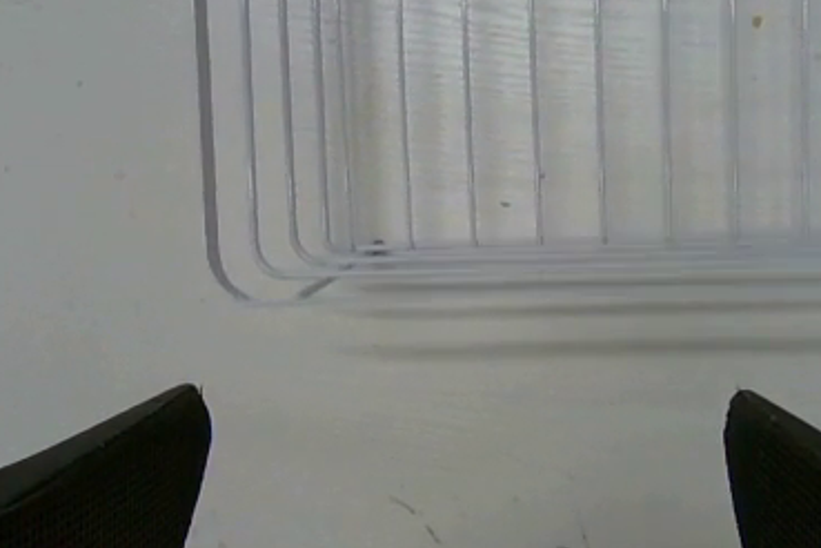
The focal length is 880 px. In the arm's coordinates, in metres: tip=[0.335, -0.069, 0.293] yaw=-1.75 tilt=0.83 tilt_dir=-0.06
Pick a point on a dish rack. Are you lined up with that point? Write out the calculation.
Dish rack: pixel (684, 36)
Going straight down, the gripper lands at: (568, 310)
Offset right in the image: about 0.053 m
Offset up in the image: about 0.130 m
Image right, in the arm's axes = (cos(yaw), sin(yaw)) = (cos(-1.75), sin(-1.75)) = (-0.178, -0.984)
Image up, in the arm's axes = (-sin(yaw), cos(yaw)) = (0.984, -0.178)
Move = offset right * image right + offset up * image up = 0.053 * (-0.178, -0.984) + 0.130 * (0.984, -0.178) = (0.118, -0.075) m
Goal = tip + move = (0.335, -0.069) + (0.118, -0.075) = (0.453, -0.144) m
Distance to move = sqrt(0.118^2 + (-0.075)^2) = 0.140 m
Lined up (within 0.02 m)? 0.140 >= 0.02, so no
